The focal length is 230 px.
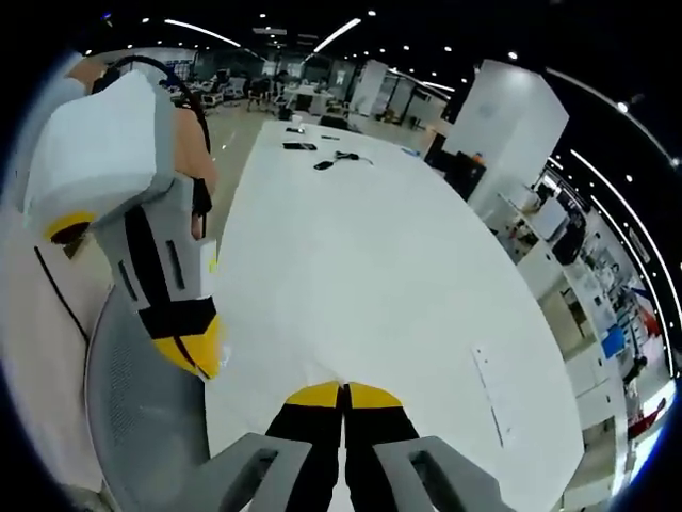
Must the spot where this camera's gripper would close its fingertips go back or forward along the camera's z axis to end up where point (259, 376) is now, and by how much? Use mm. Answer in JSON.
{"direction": "forward", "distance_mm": 192}

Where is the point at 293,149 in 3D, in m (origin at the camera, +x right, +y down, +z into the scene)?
(-0.231, -0.584, 0.939)

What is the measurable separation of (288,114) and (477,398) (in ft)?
18.00

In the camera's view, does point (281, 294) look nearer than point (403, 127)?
Yes

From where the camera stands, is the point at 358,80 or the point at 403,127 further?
the point at 403,127

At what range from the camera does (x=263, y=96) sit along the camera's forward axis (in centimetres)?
407.0

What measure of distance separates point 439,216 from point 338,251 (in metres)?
0.58

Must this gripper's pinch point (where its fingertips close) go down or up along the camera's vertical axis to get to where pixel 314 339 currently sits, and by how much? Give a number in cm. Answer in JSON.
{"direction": "down", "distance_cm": 6.6}

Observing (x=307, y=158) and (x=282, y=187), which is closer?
(x=282, y=187)

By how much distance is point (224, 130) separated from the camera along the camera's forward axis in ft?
10.97

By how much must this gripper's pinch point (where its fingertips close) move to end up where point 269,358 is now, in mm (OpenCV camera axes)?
(-133, 89, 216)

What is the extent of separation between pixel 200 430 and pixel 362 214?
2.288 ft

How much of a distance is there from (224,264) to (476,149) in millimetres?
2999

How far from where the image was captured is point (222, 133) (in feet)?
10.61

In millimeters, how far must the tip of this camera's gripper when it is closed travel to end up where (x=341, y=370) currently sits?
266

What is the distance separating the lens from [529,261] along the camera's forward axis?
67.09 inches

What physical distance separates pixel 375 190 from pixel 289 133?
69.2cm

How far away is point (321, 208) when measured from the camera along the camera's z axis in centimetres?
66.2

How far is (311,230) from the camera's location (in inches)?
22.87

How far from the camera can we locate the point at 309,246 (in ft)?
1.77

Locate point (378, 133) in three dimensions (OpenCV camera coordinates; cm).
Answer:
(83.0, -314.6, 435.3)

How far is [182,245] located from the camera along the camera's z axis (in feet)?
0.30

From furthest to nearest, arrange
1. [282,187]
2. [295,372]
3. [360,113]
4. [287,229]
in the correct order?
1. [360,113]
2. [282,187]
3. [287,229]
4. [295,372]

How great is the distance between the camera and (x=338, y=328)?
42.2 cm

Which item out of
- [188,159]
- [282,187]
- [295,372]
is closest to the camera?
[188,159]

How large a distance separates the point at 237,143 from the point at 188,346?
13.344 ft

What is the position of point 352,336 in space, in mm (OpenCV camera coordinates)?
(19, 122, 417)
